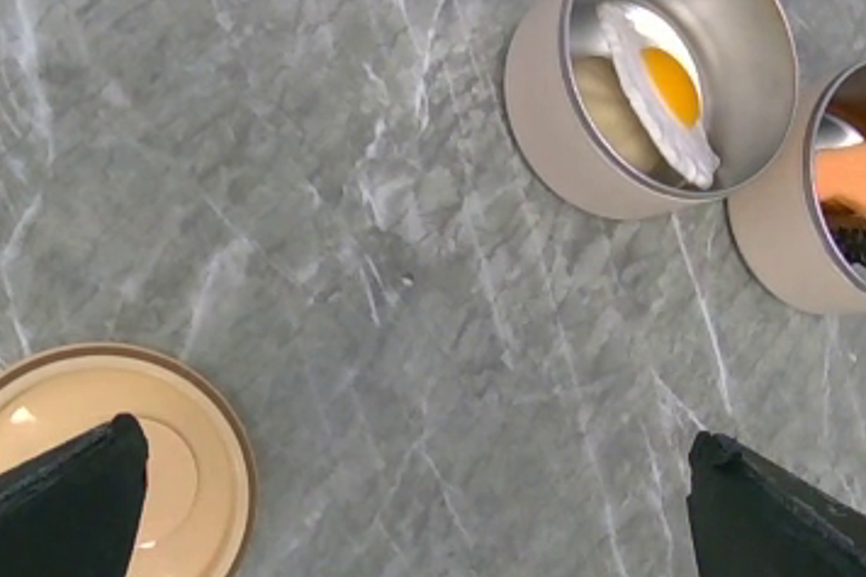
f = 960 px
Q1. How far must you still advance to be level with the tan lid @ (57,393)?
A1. Approx. 4.7in.

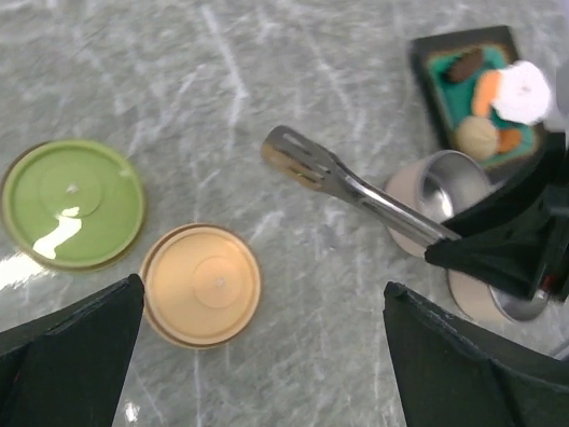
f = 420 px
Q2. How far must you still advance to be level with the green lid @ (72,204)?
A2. Approx. 6.2in.

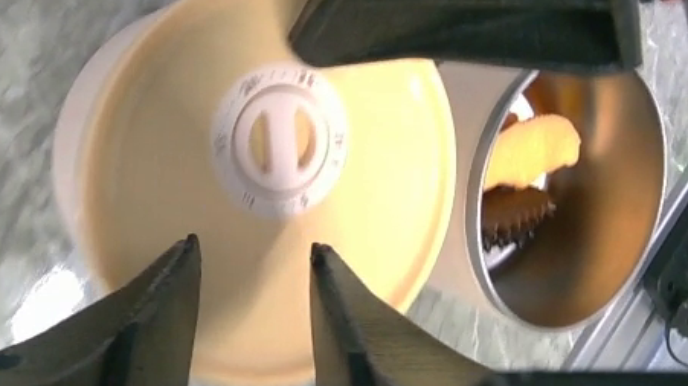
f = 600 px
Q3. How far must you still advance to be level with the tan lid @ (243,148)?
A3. Approx. 1.0in.

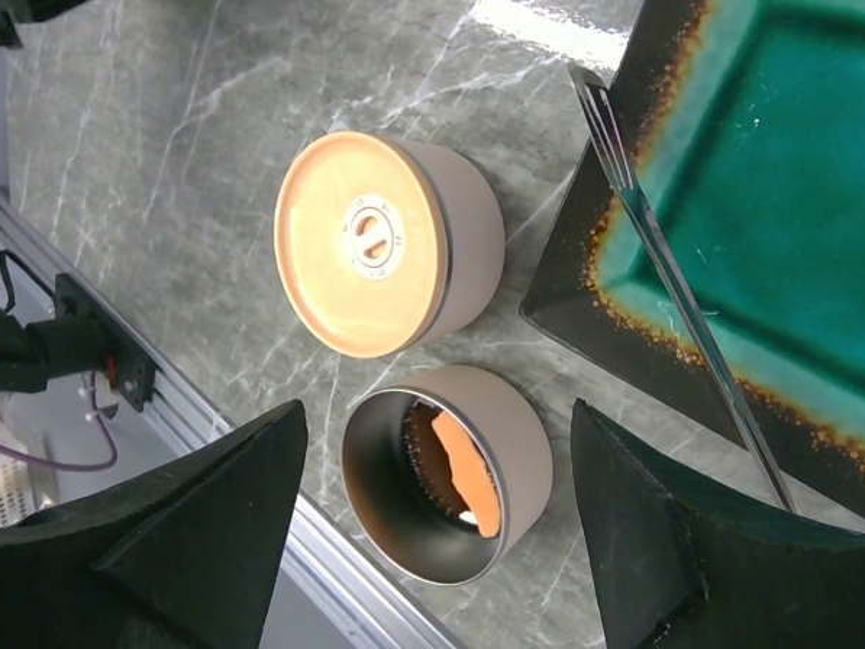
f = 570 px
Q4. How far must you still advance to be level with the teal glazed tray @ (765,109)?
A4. Approx. 5.5in.

